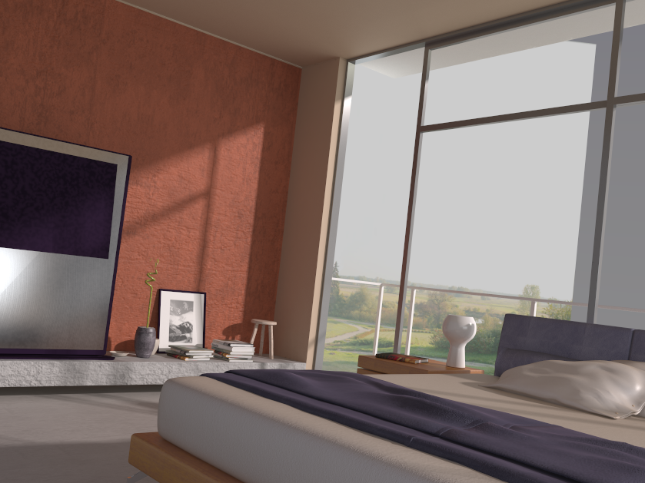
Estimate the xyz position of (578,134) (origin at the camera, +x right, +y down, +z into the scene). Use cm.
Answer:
(891, -372, 2358)

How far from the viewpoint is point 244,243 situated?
6509 mm

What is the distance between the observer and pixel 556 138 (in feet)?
77.3

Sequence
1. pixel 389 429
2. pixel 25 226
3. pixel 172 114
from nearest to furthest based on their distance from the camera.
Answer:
1. pixel 389 429
2. pixel 25 226
3. pixel 172 114

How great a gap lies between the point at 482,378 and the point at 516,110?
69.6ft

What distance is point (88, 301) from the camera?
5.10m

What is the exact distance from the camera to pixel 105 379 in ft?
16.6

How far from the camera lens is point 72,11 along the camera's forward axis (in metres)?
5.44

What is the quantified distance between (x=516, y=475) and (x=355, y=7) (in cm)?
429

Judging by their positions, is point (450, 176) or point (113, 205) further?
point (450, 176)

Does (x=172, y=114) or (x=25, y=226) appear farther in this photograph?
(x=172, y=114)

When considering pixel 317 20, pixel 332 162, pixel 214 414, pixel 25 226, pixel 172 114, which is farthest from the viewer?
pixel 332 162

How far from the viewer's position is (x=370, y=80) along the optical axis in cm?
2367

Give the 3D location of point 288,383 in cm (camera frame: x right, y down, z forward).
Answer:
(-14, 58, 279)

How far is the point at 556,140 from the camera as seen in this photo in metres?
23.6

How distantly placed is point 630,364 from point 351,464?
2117mm

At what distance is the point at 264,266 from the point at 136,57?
7.32ft

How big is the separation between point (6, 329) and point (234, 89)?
295cm

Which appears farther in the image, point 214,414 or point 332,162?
point 332,162

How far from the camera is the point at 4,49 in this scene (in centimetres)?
514

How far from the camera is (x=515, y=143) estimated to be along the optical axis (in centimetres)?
2355

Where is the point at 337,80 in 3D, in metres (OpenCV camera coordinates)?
(0.15, -1.52, 6.44)

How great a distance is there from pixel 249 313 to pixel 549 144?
1948cm
